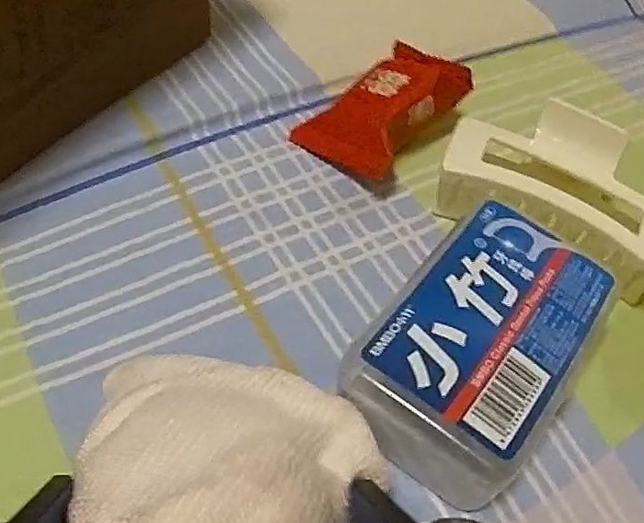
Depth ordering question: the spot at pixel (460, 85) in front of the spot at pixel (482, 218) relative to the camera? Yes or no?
no
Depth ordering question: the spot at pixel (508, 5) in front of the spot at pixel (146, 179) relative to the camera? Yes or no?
no
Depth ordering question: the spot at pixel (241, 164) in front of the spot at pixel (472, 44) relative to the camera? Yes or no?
yes
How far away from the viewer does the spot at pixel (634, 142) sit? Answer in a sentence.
The spot at pixel (634, 142) sits about 28.9 centimetres away.
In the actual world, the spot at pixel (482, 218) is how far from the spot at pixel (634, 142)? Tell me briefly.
13.2 centimetres
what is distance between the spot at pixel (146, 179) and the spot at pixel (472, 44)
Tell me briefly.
Estimated: 17.2 centimetres.
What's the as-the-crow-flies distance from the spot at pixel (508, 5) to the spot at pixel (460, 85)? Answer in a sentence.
The distance is about 12.3 centimetres.
